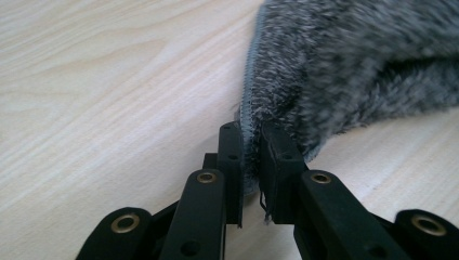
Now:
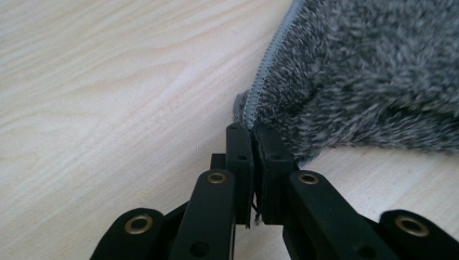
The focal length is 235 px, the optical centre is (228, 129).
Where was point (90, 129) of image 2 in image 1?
[62, 109]
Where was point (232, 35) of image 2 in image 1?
[214, 14]
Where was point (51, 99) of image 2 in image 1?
[20, 79]
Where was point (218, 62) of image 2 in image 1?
[199, 40]
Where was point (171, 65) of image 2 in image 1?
[150, 44]
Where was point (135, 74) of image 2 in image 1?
[113, 53]
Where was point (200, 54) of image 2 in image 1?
[181, 33]
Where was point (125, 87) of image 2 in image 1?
[101, 66]
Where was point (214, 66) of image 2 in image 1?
[196, 44]
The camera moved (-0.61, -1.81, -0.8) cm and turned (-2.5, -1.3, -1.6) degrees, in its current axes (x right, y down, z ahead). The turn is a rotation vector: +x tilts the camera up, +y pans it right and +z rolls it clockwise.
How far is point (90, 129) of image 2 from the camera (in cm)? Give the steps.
In image 1: (62, 109)
Lens distortion: small
Without the rotation = (62, 109) rotated by (2.5, 1.3, 1.6) degrees = (70, 95)
Parallax in y = 95 - 129 = -34 px
Pixels from centre = 95 - 129 = -34 px
Depth = (focal length * move down - pixels from centre * move ahead) / parallax = (235 * (-1.81) - (-34) * (-0.8)) / (-34) = (-425.35 - 27.2) / (-34) = -452.55 / (-34) = 13.3 cm
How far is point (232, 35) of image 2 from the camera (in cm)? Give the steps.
In image 1: (214, 14)
Lens distortion: small
Without the rotation = (214, 14) rotated by (2.5, 1.3, 1.6) degrees = (223, 1)
Parallax in y = 1 - 35 = -34 px
Pixels from centre = 1 - 129 = -128 px
Depth = (focal length * move down - pixels from centre * move ahead) / parallax = (235 * (-1.81) - (-128) * (-0.8)) / (-34) = (-425.35 - 102.4) / (-34) = -527.75 / (-34) = 15.5 cm
